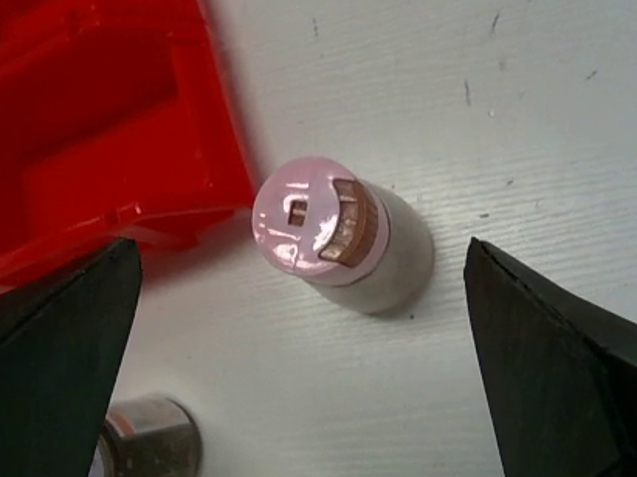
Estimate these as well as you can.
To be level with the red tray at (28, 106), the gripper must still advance 186 mm.
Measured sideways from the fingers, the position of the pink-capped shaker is 8 mm to the right.
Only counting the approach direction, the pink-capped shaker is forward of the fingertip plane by 47 mm.
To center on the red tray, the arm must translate left.
